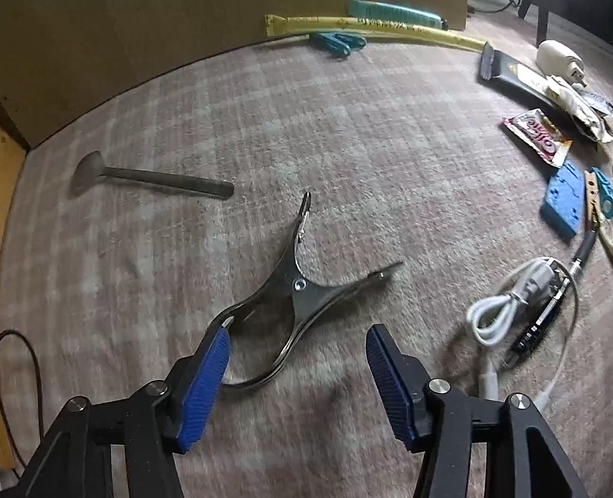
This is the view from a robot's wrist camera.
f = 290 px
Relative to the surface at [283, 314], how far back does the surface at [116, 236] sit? 2.4cm
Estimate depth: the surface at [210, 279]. 15.1cm
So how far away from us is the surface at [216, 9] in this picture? 19.0cm
